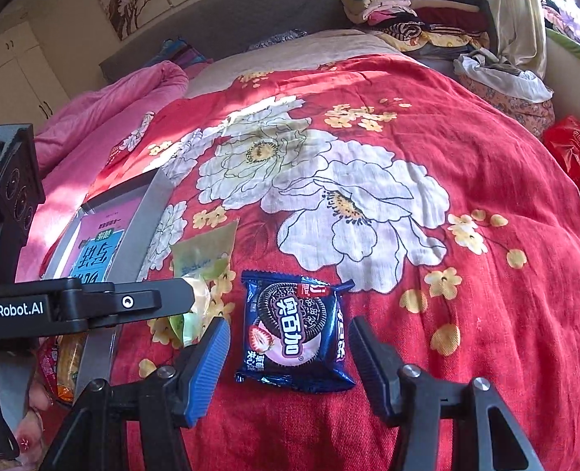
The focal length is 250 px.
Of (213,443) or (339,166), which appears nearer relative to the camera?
(213,443)

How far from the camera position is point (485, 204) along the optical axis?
0.528 feet

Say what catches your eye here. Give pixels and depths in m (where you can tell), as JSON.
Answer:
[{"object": "dark blue Oreo packet", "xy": [295, 333], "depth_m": 0.125}, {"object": "red bag", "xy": [576, 147]}]

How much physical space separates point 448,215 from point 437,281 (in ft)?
0.206

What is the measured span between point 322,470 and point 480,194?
0.223 m

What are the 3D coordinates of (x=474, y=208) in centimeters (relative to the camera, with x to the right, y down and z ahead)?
(14.7, -2.5, 16.3)

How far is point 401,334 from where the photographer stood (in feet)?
0.398

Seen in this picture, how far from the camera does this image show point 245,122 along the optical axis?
35.8 cm

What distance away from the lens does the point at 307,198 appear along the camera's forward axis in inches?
7.63

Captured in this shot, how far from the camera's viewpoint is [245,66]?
2.850ft

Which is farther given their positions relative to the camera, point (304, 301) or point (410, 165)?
point (410, 165)

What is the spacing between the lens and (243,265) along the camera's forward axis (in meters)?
0.178

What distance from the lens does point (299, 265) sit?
16.9 cm

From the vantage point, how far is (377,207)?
0.177 metres

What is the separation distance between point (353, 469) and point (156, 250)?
0.815ft

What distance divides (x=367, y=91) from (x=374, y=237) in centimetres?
29.2

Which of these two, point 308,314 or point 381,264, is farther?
point 381,264

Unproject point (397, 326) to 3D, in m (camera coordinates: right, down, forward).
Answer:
(0.060, 0.050, 0.126)
